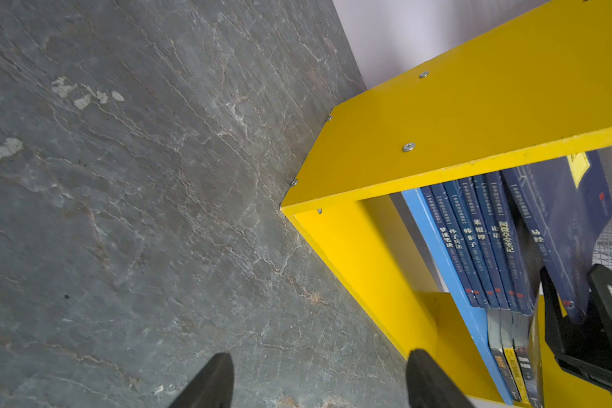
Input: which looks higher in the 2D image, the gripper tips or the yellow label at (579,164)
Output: In the 2D image, the yellow label at (579,164) appears higher than the gripper tips.
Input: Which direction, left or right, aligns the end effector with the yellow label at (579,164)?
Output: Pretty sure it's right.
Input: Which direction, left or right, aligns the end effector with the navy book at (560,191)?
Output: Pretty sure it's right.
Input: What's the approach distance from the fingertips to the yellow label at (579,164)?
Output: About 16.8 cm.
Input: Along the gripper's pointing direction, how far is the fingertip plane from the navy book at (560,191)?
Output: 13.7 cm more.
